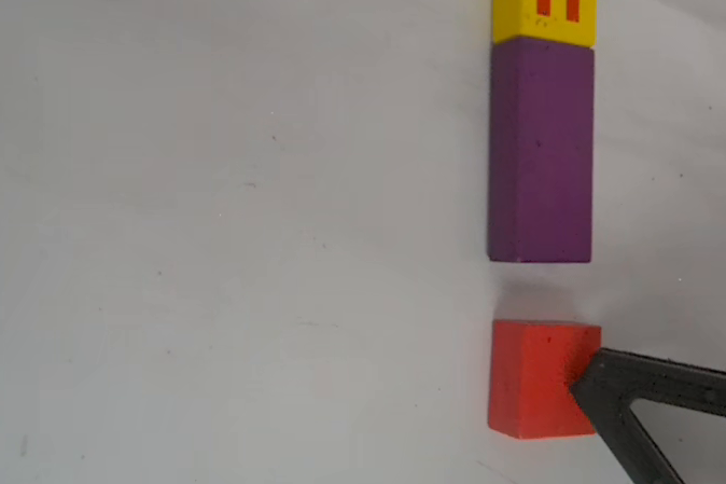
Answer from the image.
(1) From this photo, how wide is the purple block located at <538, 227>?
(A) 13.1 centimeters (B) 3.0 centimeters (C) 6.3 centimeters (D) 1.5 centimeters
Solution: B
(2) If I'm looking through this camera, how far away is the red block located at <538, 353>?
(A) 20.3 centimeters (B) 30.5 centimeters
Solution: A
